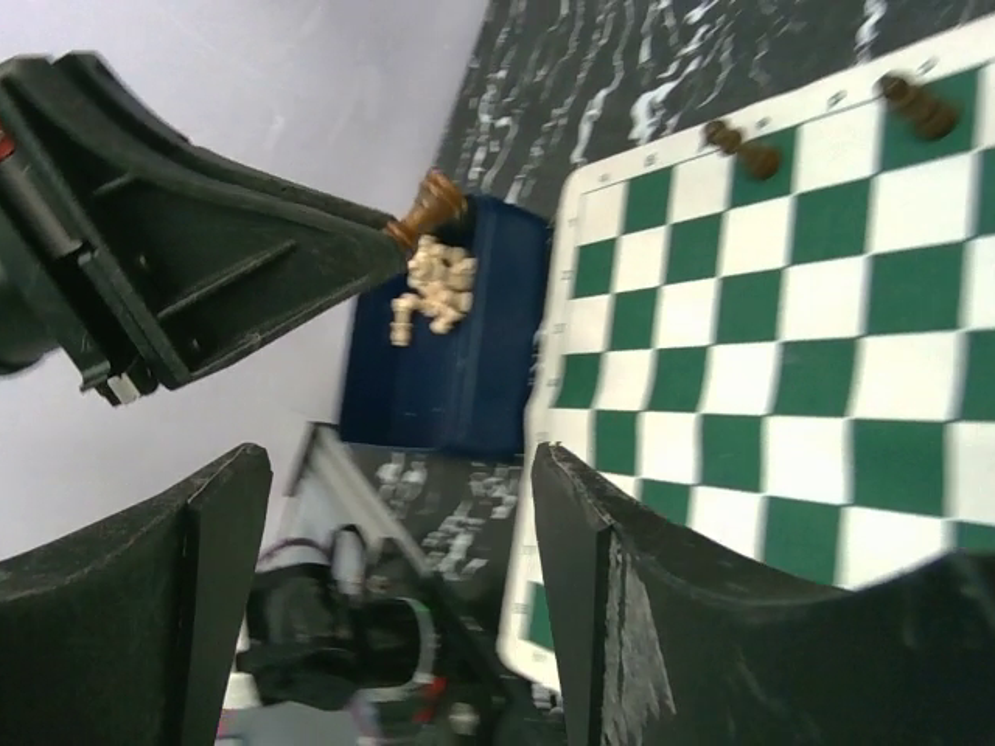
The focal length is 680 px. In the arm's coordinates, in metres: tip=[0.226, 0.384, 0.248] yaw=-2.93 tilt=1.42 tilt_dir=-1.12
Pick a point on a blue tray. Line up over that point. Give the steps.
Blue tray: at (437, 392)
Going straight down, the gripper lands at: (883, 547)
Offset right in the image ≈ -0.300 m
Offset up in the image ≈ 0.173 m
Image right, in the arm's axes = (cos(yaw), sin(yaw)) = (cos(-2.93), sin(-2.93)) = (-0.978, -0.210)
Image up, in the arm's axes = (-sin(yaw), cos(yaw)) = (0.210, -0.978)
Move = offset right × image right + offset up × image up = -0.300 × (-0.978, -0.210) + 0.173 × (0.210, -0.978) = (0.330, -0.106) m
Goal = tip + move = (0.226, 0.384) + (0.330, -0.106) = (0.556, 0.278) m
Length of the move = √(0.330² + (-0.106)²) = 0.347 m
Already lined up (within 0.02 m)? 0.347 ≥ 0.02, so no
